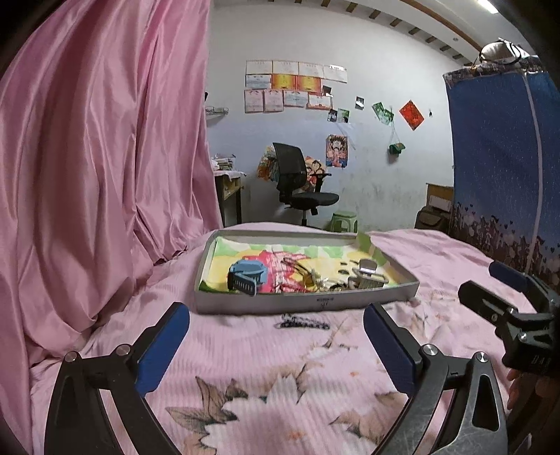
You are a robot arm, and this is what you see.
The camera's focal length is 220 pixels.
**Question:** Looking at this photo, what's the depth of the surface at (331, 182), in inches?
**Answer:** ~88.0 inches.

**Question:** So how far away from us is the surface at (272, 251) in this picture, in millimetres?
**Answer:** ~457 millimetres.

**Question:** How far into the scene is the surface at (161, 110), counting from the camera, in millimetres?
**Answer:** ~823 millimetres.

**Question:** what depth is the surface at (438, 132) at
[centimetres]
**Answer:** ~204.3 centimetres.

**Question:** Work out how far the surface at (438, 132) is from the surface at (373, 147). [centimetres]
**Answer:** ~121.0 centimetres.

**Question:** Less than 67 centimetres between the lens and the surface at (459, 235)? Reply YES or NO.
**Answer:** NO.

